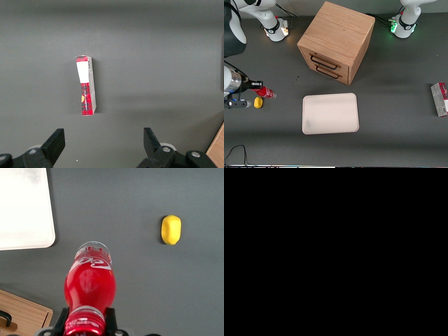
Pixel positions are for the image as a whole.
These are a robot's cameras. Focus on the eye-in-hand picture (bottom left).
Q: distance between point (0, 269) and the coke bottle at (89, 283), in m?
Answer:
About 0.492 meters
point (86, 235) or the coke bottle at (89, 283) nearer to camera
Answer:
The coke bottle at (89, 283)
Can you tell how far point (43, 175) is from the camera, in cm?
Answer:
About 46.5 centimeters
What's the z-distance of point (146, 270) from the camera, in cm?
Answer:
About 58.6 centimeters
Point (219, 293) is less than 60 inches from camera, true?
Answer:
Yes
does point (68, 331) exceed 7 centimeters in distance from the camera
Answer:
Yes
